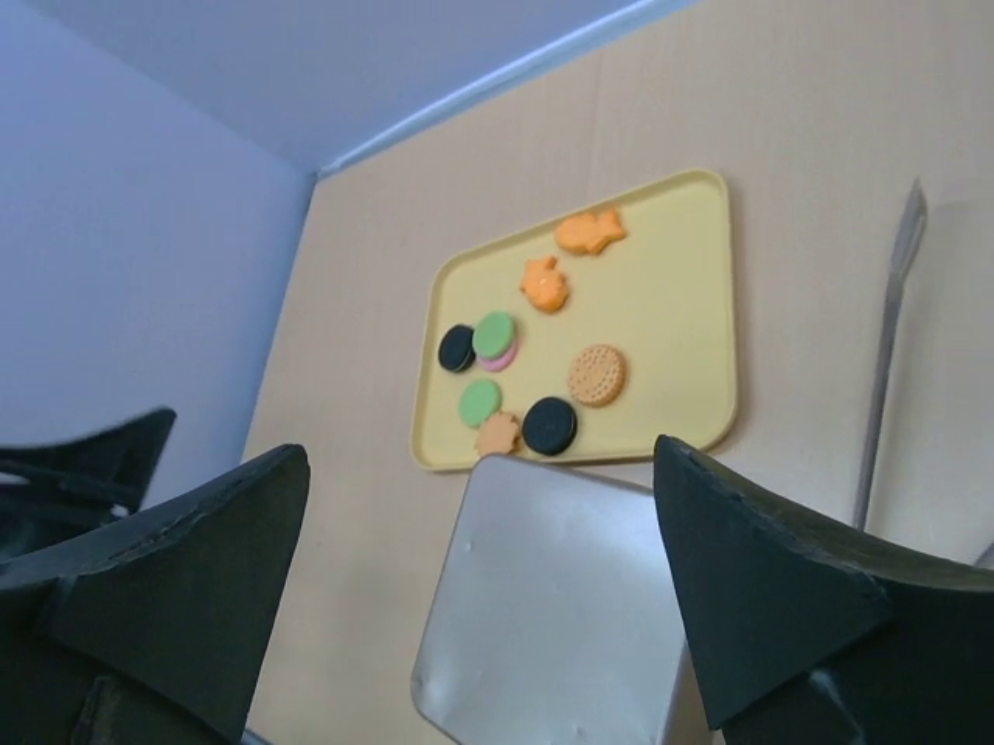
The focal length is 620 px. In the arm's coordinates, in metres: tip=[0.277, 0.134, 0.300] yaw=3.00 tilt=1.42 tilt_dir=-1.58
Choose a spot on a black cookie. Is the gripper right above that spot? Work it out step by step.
Black cookie: at (550, 419)
Going straight down, the gripper lands at: (813, 590)
Offset right in the picture ≈ -0.153 m
Offset up in the picture ≈ 0.140 m
Picture right, in the arm's axes = (cos(yaw), sin(yaw)) = (cos(3.00), sin(3.00)) = (-0.990, 0.141)
Picture up, in the arm's axes = (-sin(yaw), cos(yaw)) = (-0.141, -0.990)
Move = offset right · picture right + offset up · picture up = -0.153 · (-0.990, 0.141) + 0.140 · (-0.141, -0.990) = (0.132, -0.160) m
New position = tip + move = (0.277, 0.134) + (0.132, -0.160) = (0.409, -0.026) m
Length of the move = √(0.132² + (-0.160)²) = 0.207 m
Lined up (within 0.02 m)? 0.207 ≥ 0.02, so no
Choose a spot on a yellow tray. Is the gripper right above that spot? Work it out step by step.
Yellow tray: at (649, 298)
Going straight down, the gripper lands at: (813, 590)
Offset right in the picture ≈ -0.063 m
Offset up in the picture ≈ 0.215 m
Picture right, in the arm's axes = (cos(yaw), sin(yaw)) = (cos(3.00), sin(3.00)) = (-0.990, 0.141)
Picture up, in the arm's axes = (-sin(yaw), cos(yaw)) = (-0.141, -0.990)
Move = offset right · picture right + offset up · picture up = -0.063 · (-0.990, 0.141) + 0.215 · (-0.141, -0.990) = (0.032, -0.222) m
New position = tip + move = (0.277, 0.134) + (0.032, -0.222) = (0.309, -0.088) m
Length of the move = √(0.032² + (-0.222)²) = 0.224 m
Lined up (within 0.02 m)? 0.224 ≥ 0.02, so no
